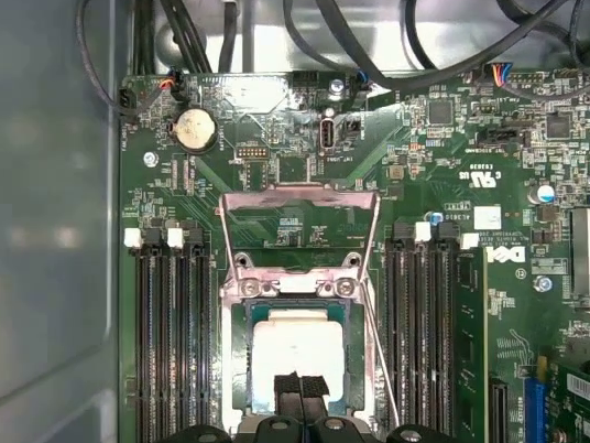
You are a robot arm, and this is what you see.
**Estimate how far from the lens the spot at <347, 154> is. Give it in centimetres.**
22.1

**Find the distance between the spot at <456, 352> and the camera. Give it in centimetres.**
21.2

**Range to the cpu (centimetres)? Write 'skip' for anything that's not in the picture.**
20.8

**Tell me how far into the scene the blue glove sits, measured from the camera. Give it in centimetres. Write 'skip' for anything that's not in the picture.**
skip

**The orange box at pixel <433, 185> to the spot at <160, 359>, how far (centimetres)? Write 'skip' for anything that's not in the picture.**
skip

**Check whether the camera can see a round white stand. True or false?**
false

